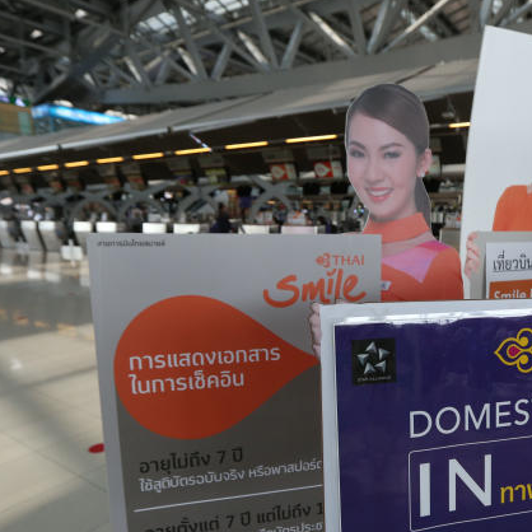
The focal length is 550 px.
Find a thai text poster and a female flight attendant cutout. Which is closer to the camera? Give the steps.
Thai text poster: at (223, 442), depth ≈ 97.9 cm
Female flight attendant cutout: at (396, 196), depth ≈ 132.6 cm
Compare the depths: 97.9 < 132.6
Answer: thai text poster
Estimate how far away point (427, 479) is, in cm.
80.4
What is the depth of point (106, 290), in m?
0.885
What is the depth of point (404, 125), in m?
1.292
